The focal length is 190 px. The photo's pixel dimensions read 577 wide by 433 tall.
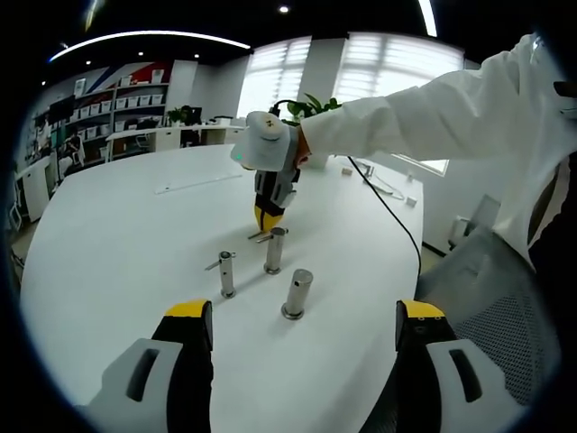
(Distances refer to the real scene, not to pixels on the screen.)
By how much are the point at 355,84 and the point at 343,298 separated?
2.834m

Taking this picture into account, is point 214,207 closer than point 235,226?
No

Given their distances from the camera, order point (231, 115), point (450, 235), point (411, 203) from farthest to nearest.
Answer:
point (231, 115) > point (450, 235) > point (411, 203)

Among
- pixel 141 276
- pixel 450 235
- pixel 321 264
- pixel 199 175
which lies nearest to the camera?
pixel 141 276

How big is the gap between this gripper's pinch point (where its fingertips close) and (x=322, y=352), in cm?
9.8

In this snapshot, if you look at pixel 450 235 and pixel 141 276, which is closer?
pixel 141 276

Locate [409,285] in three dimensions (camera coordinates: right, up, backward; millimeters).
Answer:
(193, -115, -284)

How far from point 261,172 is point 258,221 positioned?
87 mm

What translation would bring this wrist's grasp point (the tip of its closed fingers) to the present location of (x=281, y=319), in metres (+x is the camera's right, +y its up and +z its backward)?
(-0.025, -0.055, -0.082)

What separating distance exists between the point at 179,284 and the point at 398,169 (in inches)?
97.79

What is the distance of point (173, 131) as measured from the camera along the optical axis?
83.08 inches

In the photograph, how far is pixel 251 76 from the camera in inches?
127.83

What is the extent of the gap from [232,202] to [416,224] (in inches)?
22.00

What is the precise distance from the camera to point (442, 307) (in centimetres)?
21.0

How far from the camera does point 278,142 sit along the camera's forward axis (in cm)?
21.4

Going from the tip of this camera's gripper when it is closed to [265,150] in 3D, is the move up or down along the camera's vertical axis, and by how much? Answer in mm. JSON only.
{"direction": "up", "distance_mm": 142}

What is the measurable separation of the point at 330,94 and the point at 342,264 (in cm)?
282.0

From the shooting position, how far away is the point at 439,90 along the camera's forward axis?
161 millimetres

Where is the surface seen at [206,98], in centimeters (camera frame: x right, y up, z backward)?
(-273.6, 353.0, -421.9)

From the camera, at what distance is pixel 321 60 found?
7.256 feet

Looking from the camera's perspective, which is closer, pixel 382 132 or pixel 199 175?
pixel 382 132

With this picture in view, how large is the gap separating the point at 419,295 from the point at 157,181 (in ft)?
2.328

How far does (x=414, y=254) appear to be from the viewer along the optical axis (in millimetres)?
380

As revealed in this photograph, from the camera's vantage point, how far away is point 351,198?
0.616 metres

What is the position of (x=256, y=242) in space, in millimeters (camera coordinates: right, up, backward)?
(-74, -36, -314)

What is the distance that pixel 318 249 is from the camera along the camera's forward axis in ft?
1.094

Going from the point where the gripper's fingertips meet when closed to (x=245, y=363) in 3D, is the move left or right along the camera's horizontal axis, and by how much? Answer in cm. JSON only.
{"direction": "left", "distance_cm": 5.6}
